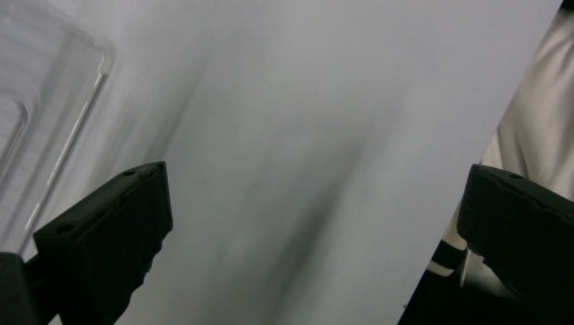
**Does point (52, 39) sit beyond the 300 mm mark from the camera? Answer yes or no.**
no

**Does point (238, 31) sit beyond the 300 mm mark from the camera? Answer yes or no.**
no

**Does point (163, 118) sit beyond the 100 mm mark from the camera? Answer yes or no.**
yes

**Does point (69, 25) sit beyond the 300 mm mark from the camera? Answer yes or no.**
no

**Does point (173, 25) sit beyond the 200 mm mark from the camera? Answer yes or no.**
no

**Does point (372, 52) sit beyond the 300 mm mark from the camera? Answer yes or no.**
no

